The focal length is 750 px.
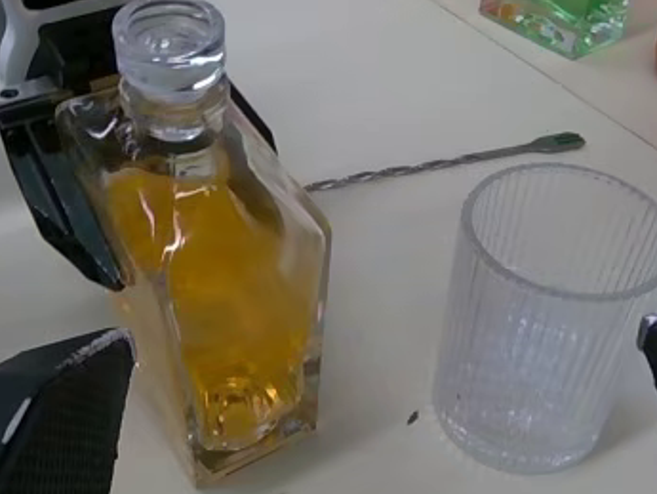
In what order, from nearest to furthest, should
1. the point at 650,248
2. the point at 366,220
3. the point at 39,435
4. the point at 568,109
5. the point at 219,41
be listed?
1. the point at 39,435
2. the point at 219,41
3. the point at 650,248
4. the point at 366,220
5. the point at 568,109

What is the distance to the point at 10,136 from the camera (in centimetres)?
25.1

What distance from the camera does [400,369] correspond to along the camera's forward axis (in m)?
0.31

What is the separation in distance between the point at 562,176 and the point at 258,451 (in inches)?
5.81

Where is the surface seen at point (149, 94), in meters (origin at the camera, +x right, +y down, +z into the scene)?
(-0.047, -0.040, 0.198)

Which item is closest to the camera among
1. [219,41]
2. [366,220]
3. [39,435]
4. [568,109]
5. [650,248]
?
[39,435]

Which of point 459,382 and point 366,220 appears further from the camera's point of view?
point 366,220

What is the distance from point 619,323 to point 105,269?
0.16 m

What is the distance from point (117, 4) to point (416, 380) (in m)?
0.18

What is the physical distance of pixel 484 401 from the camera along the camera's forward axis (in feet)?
0.86

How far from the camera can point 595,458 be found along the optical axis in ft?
0.92

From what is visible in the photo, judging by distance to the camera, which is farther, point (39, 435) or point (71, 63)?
point (71, 63)

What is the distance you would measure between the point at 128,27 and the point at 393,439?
175mm

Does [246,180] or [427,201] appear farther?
[427,201]

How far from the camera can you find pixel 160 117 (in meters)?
0.20

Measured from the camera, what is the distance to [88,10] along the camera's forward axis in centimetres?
25.5

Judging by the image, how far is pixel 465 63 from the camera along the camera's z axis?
50.7cm

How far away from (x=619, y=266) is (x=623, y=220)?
0.62 inches

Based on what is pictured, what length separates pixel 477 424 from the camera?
27.1 centimetres

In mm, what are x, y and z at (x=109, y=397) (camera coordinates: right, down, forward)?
(-27, 18, 91)

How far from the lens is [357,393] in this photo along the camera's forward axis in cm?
30.2

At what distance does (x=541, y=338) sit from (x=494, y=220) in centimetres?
5.2

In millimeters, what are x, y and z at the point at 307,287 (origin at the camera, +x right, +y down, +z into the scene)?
(-6, 12, 233)
